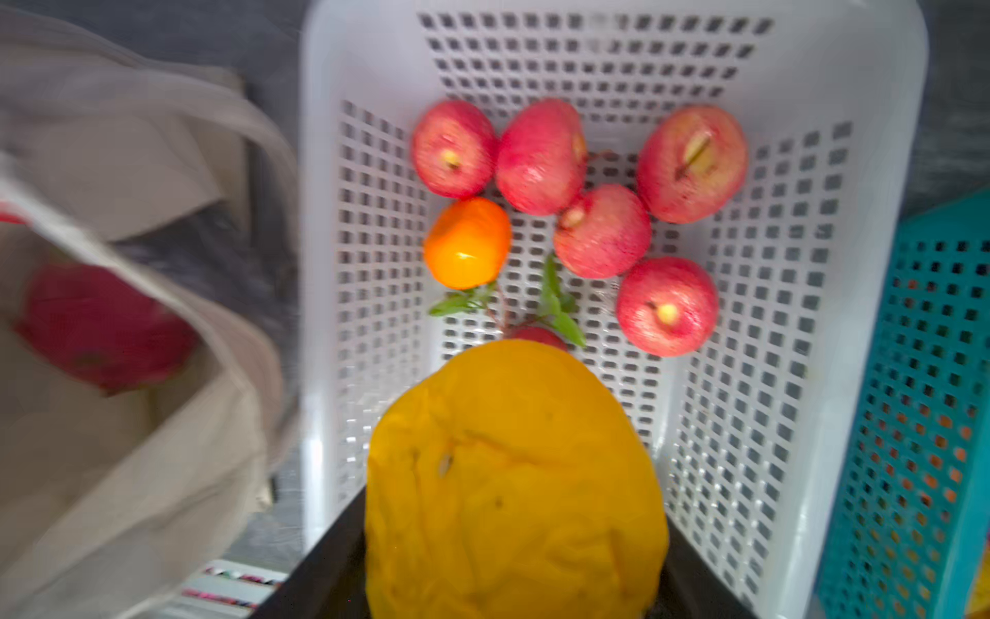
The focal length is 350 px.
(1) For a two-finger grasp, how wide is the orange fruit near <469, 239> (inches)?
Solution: Probably around 2.0 inches.
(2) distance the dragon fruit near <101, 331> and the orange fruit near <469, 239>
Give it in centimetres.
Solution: Approximately 26.6 centimetres.
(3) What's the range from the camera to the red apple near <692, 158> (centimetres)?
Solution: That's 19.0 centimetres.
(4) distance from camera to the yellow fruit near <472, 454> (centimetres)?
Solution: Estimated at 6.4 centimetres.
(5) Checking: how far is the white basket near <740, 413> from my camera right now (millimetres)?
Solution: I'd say 203 millimetres.
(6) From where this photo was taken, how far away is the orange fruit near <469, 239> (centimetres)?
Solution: The orange fruit near <469, 239> sits about 21.1 centimetres away.
